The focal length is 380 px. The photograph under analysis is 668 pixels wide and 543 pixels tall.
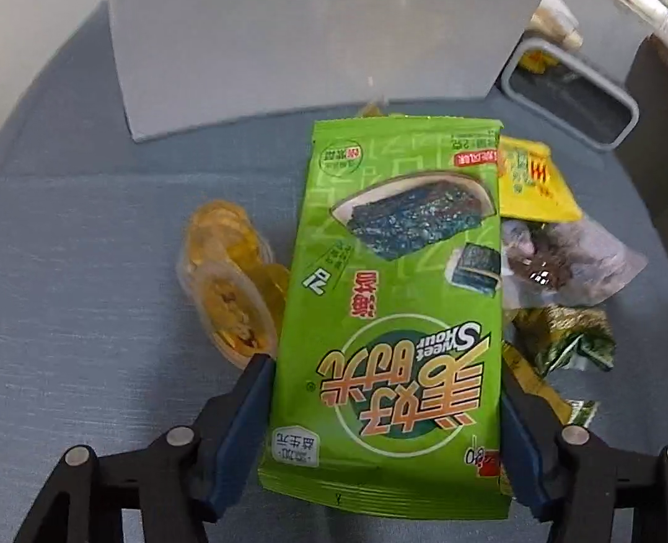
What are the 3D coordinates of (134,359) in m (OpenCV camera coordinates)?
(-0.088, 0.039, 0.148)

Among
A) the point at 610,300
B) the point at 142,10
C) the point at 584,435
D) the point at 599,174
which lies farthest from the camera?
the point at 599,174

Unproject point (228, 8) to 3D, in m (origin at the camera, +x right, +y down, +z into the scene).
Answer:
(-0.057, -0.130, 0.154)

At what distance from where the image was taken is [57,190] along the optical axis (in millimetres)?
178

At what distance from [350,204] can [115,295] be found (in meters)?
0.12

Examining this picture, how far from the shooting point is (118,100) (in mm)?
218

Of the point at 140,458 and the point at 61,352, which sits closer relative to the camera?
the point at 140,458

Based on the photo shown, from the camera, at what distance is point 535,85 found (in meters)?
0.28

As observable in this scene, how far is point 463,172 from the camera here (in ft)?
0.40

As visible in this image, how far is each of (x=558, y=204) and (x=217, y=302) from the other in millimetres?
216

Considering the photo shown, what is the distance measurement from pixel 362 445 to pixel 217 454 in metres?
0.04

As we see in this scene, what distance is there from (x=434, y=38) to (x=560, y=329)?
20.0 cm

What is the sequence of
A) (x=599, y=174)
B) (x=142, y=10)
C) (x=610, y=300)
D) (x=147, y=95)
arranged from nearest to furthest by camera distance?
(x=142, y=10), (x=147, y=95), (x=610, y=300), (x=599, y=174)

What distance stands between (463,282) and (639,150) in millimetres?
961

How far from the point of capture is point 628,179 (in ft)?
0.96

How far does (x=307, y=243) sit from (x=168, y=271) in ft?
0.27

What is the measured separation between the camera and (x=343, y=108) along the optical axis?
0.25 metres

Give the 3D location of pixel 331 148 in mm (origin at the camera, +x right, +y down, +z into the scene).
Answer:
(-2, -49, 147)

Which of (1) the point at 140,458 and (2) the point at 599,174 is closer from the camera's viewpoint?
(1) the point at 140,458

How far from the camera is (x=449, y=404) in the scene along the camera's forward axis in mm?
94

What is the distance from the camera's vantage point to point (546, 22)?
265mm

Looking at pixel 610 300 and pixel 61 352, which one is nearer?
pixel 61 352

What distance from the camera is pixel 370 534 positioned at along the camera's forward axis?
13.0 centimetres
